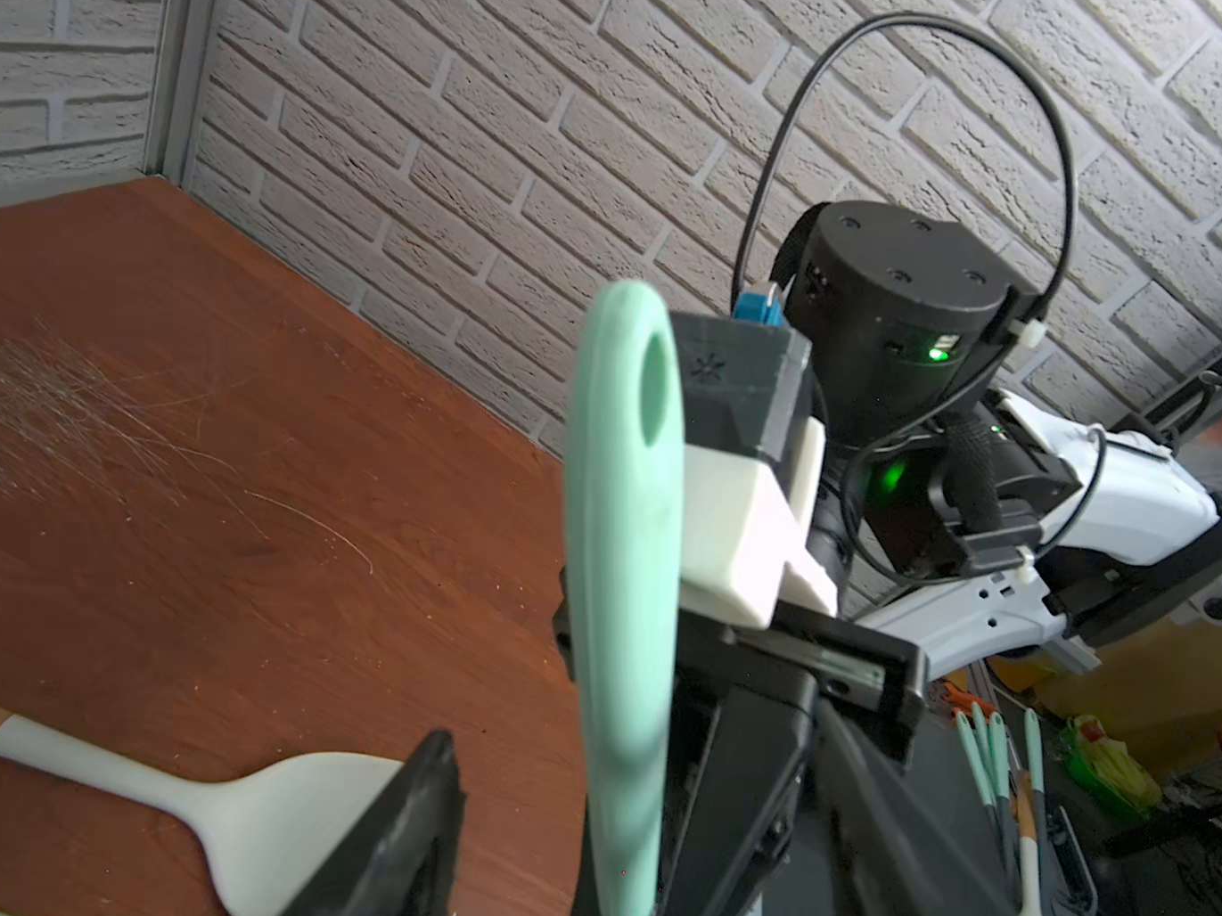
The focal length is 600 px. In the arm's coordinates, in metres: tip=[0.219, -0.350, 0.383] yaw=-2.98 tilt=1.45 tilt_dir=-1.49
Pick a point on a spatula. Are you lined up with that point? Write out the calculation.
Spatula: at (268, 822)
Where the gripper would land if lowered vertically: (645, 744)
Error right in the image ~ -0.036 m
Error up in the image ~ 0.102 m, after correcting for the viewing angle (in raw pixels, the point is below the landing spot)
Image right, in the arm's axes = (cos(yaw), sin(yaw)) = (cos(-2.98), sin(-2.98)) = (-0.987, -0.161)
Image up, in the arm's axes = (-sin(yaw), cos(yaw)) = (0.161, -0.987)
Move = error right * image right + error up * image up = -0.036 * (-0.987, -0.161) + 0.102 * (0.161, -0.987) = (0.052, -0.095) m
Target = tip + move = (0.219, -0.350) + (0.052, -0.095) = (0.271, -0.445) m
Distance to move = sqrt(0.052**2 + (-0.095)**2) = 0.108 m
Lined up (within 0.02 m)? 0.108 >= 0.02, so no
